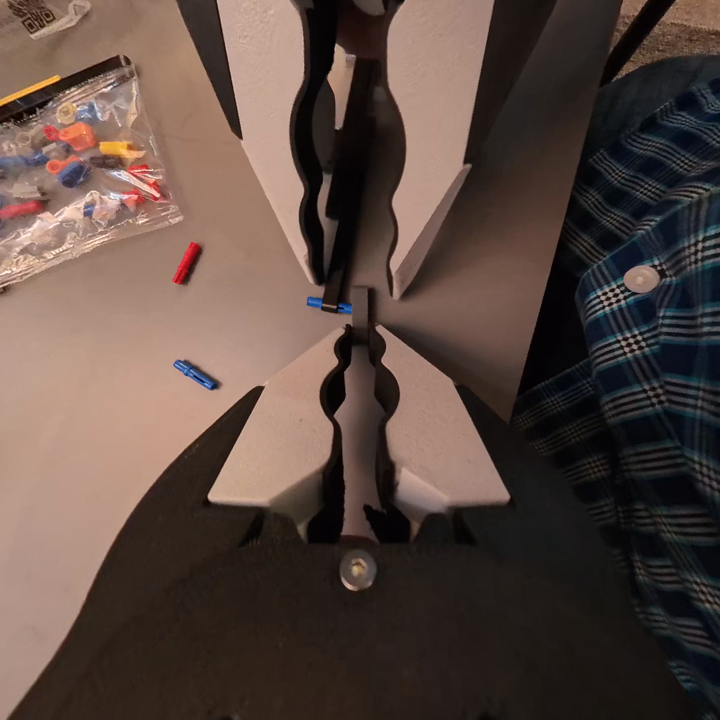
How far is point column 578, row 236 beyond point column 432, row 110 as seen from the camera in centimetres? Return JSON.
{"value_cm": 10.9}
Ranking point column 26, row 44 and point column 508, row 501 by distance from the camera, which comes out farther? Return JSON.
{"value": "point column 26, row 44"}
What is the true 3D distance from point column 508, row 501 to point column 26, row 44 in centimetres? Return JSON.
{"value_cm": 31.7}
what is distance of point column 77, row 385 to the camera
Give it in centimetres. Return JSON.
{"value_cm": 16.3}
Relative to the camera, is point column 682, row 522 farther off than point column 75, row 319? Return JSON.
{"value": false}
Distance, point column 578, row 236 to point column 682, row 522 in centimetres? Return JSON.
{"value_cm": 16.5}
